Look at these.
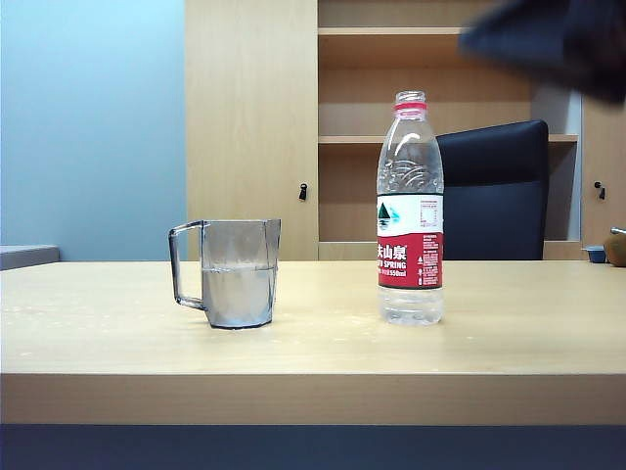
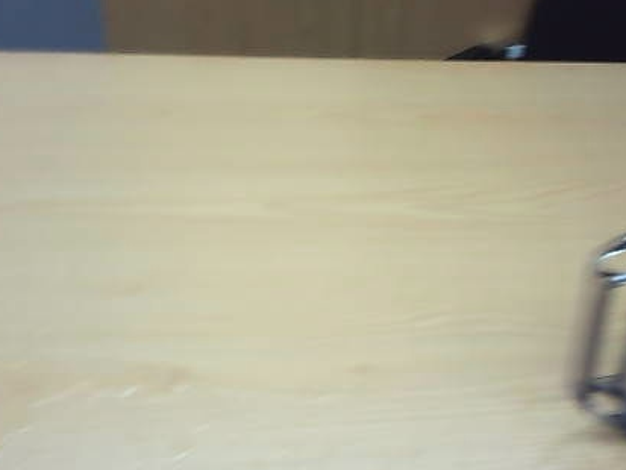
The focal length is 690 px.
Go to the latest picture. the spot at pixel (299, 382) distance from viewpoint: 13.1 inches
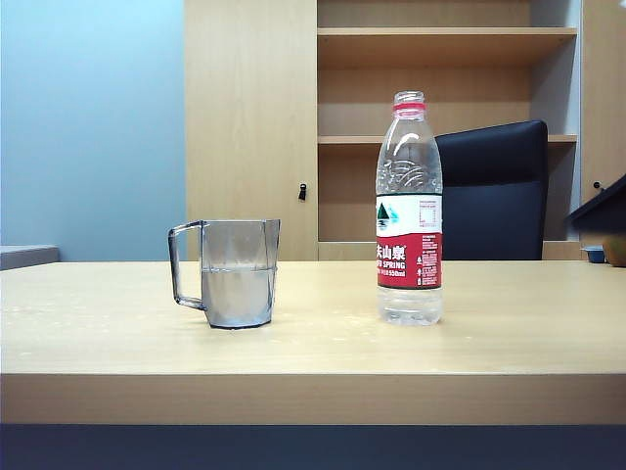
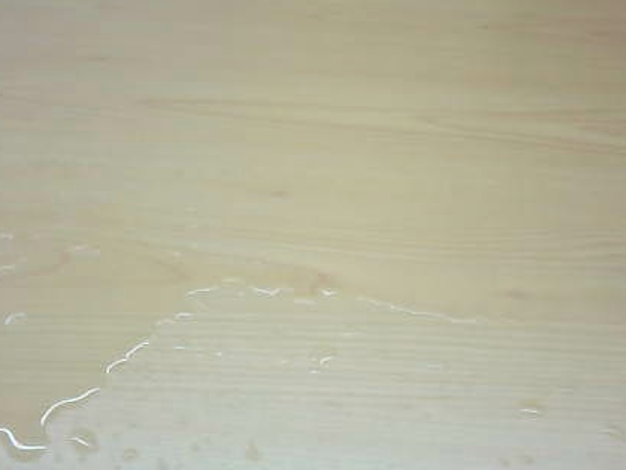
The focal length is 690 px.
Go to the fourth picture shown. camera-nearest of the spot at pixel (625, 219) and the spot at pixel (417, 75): the spot at pixel (625, 219)
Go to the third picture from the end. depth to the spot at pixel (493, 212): 20.0 inches
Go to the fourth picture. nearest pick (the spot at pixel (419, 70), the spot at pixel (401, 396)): the spot at pixel (401, 396)
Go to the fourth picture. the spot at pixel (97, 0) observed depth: 26.2 inches
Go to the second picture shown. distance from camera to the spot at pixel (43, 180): 20.6 inches
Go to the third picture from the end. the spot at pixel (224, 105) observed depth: 27.4 inches
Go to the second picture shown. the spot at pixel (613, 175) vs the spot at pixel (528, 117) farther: the spot at pixel (528, 117)
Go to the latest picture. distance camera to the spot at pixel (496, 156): 17.1 inches
